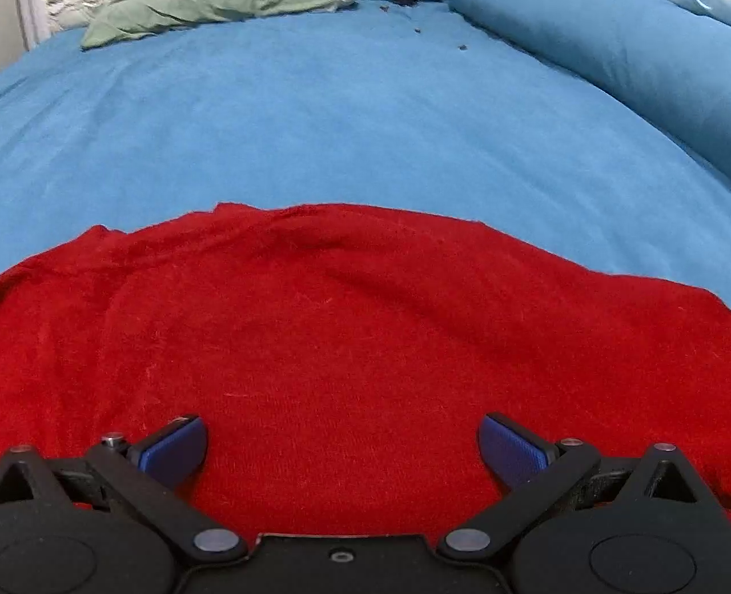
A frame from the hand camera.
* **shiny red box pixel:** no shiny red box in view
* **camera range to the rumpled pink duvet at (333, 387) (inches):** no rumpled pink duvet in view
